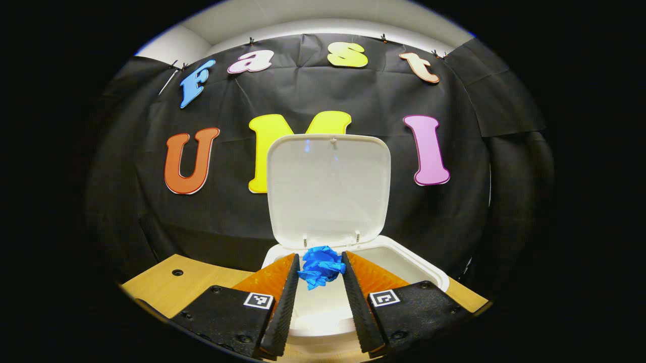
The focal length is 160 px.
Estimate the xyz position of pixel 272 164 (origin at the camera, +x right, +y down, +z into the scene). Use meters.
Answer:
(-0.066, -0.032, 0.215)

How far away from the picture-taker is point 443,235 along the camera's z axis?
457 millimetres

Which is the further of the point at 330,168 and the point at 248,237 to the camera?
the point at 248,237

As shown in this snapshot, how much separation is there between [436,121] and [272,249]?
2.274 feet

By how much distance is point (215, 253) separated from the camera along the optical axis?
0.451 m

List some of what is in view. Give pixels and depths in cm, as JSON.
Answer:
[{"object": "crumpled blue paper ball", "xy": [320, 266], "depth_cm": 11.5}, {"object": "white plastic bin", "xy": [429, 269], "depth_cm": 13.3}]

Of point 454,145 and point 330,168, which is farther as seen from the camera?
point 454,145

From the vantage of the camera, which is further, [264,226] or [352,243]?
[264,226]

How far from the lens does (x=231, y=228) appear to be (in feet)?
1.492

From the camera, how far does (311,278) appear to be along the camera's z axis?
4.17 inches

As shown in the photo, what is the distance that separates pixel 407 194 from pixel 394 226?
0.465 feet

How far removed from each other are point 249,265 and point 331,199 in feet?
1.507

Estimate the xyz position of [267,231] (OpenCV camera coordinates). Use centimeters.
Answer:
(-16.5, 16.2, 46.2)

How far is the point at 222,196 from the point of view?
0.468 meters

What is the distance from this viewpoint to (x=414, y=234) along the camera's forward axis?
1.638 feet

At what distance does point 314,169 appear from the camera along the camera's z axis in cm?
22.4

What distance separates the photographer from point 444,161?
1.495 feet

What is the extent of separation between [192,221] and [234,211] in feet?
0.670
